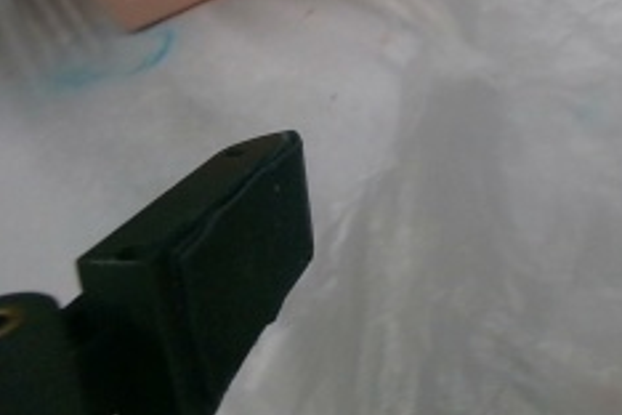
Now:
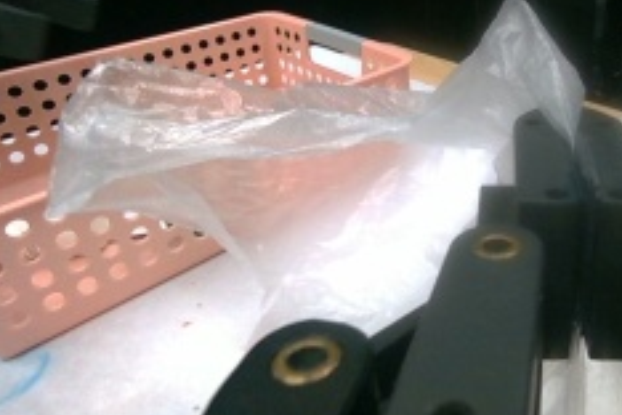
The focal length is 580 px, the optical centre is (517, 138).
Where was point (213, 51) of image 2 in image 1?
out of view
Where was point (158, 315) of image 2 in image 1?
[277, 1]
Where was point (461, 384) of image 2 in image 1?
on the gripper
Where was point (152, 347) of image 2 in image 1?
[277, 33]
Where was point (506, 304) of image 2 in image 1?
on the gripper
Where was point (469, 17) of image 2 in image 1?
out of view
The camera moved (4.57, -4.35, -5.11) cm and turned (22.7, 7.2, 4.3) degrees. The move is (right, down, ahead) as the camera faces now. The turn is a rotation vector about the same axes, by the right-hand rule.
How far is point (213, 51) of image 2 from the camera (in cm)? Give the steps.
In image 1: out of view, so can't triangulate
Depth by eye ~ 51.1 cm
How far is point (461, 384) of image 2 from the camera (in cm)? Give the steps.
In image 1: it moves with the camera, so can't triangulate
Depth by eye ~ 5.1 cm
